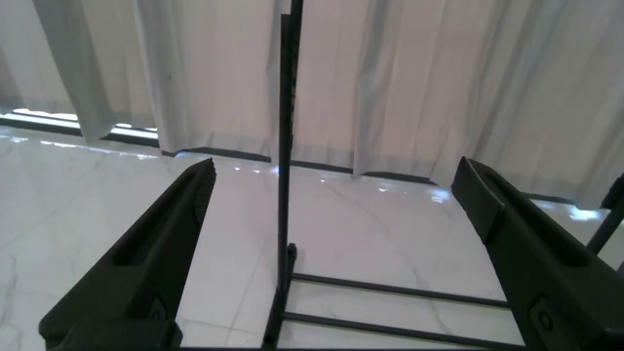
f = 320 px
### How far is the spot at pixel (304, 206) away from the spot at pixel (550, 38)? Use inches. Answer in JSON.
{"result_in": 43.8}

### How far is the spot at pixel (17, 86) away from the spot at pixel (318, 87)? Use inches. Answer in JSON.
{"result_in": 60.1}

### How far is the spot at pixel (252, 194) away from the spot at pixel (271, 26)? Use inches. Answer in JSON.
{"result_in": 27.5}

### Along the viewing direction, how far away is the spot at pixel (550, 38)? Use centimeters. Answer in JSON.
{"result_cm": 115.2}

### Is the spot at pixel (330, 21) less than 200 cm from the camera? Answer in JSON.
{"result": true}

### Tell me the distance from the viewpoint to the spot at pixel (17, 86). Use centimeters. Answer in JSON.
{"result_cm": 158.3}

